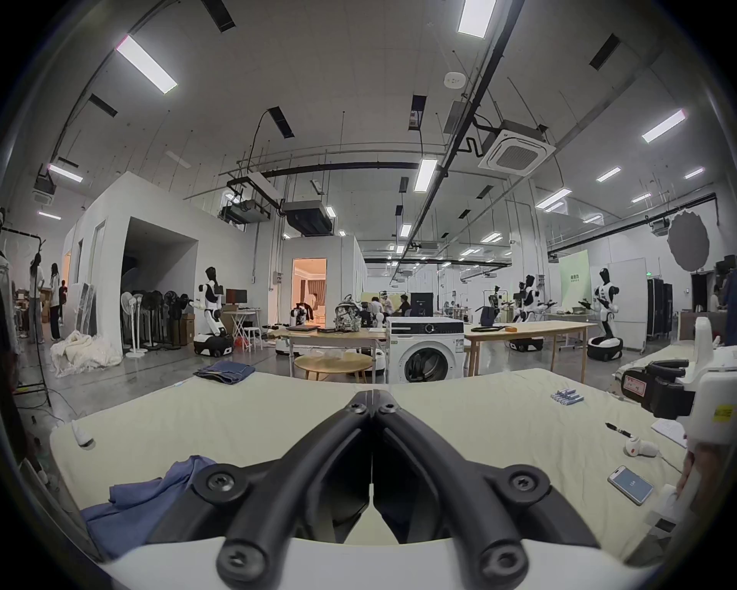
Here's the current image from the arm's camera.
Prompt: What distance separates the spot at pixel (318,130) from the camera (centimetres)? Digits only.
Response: 447.4

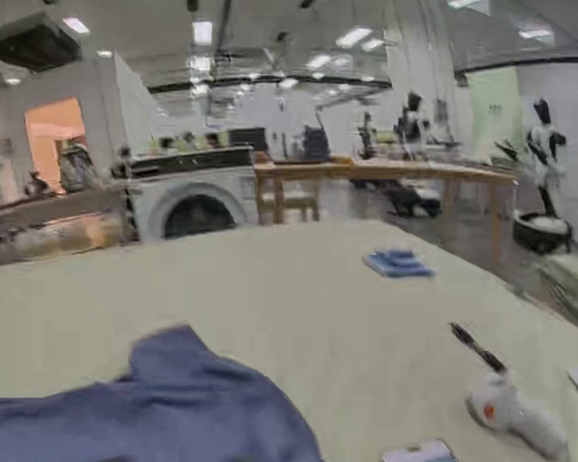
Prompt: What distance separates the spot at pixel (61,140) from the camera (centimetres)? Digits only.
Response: 546.4

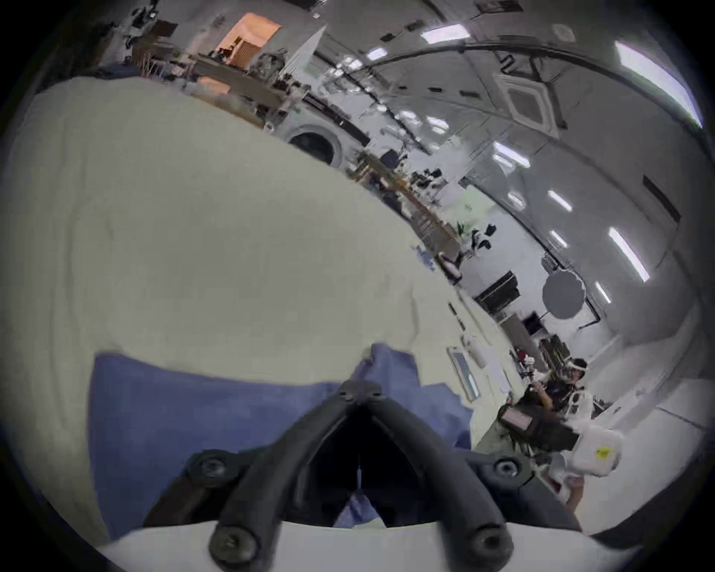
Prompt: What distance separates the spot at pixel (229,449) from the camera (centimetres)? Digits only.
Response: 9.7

